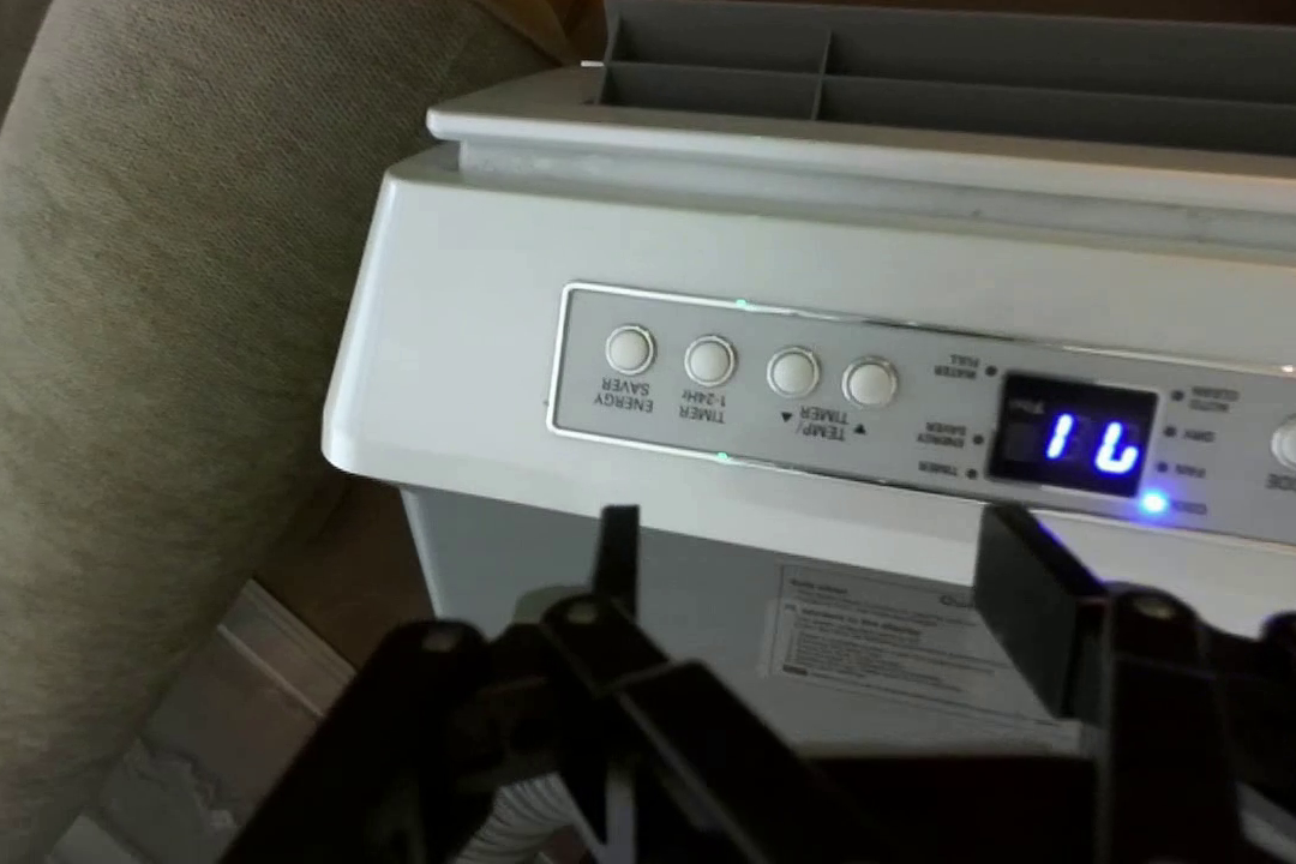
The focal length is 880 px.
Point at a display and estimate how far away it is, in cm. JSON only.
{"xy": [1073, 427], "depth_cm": 24.9}
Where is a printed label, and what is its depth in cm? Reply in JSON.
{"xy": [881, 637], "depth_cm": 30.5}
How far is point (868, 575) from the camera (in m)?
0.279
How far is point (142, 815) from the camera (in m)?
1.143
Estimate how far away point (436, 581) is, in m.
0.356
